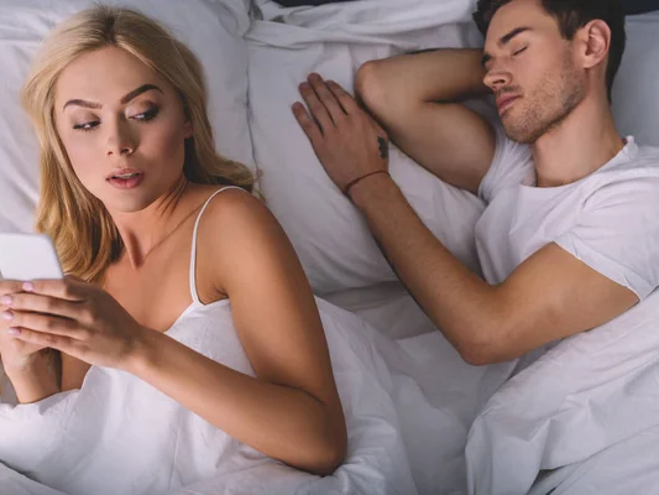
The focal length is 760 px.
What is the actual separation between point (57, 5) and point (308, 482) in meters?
1.01

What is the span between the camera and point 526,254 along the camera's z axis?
1520 millimetres

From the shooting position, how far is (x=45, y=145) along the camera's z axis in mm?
1332

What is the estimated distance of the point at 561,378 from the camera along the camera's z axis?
137cm

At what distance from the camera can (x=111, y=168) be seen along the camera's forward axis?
3.89ft

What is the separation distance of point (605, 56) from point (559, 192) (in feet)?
1.01

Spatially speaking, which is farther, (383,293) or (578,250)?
(383,293)

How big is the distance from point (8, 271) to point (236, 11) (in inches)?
35.0

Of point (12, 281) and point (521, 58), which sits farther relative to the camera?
point (521, 58)

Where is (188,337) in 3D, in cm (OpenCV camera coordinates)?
(-22, 14, 116)

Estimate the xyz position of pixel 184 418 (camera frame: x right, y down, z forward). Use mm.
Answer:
(-216, 256, 1132)

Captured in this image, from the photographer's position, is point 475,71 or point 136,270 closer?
point 136,270

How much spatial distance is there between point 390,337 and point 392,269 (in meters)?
0.15

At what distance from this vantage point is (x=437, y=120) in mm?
1620

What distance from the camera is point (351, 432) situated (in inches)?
49.1

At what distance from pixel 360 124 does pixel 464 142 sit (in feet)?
0.75

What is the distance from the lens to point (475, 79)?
167cm

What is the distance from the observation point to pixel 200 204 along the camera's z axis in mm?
1287

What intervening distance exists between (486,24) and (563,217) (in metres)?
0.48

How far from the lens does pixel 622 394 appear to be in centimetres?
132

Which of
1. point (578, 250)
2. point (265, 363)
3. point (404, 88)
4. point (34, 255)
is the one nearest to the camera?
point (34, 255)

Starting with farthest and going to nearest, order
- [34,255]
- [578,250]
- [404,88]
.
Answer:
[404,88] > [578,250] > [34,255]

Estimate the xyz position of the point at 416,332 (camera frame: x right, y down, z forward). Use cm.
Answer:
(19, 19, 168)
